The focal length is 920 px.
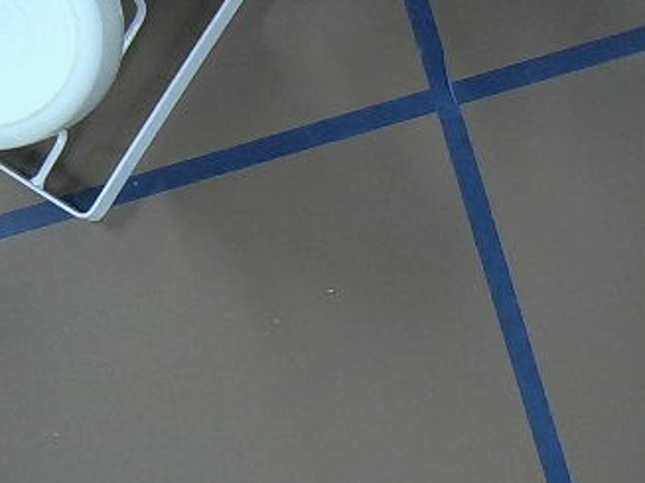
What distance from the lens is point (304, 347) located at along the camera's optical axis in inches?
14.74

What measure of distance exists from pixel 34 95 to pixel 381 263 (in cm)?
17.6

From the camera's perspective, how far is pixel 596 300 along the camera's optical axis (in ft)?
1.208

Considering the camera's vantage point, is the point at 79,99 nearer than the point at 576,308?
Yes

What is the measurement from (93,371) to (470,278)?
15.9 centimetres

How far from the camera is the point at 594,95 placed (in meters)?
0.374

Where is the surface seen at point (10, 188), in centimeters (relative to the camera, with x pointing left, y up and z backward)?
(12.7, 2.1, -38.7)

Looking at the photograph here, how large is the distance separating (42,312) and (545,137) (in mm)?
218

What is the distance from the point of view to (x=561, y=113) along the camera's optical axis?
0.375m

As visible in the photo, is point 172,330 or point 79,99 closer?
point 79,99

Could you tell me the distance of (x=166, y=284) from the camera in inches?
14.95

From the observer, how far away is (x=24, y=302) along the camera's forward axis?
0.383m

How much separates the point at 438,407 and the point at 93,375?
0.142m

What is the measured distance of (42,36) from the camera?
0.231m

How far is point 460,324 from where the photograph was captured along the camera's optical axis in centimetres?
37.1

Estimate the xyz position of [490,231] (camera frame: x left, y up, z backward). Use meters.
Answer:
(-0.069, 0.004, -0.373)

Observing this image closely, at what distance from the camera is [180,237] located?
1.250ft

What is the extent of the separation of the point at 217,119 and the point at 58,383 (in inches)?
4.98

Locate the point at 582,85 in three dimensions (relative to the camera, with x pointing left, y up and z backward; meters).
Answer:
(-0.107, 0.064, -0.375)

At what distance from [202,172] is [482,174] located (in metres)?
0.115

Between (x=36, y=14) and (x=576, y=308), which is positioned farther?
(x=576, y=308)
